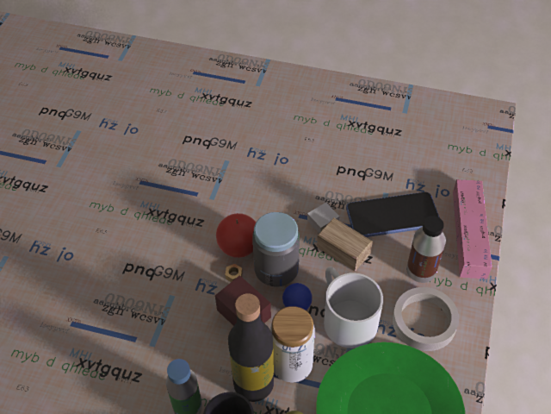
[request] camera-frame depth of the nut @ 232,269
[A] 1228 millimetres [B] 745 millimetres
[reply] A
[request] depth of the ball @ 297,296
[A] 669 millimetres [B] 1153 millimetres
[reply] B
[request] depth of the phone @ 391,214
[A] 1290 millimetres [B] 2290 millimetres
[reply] A
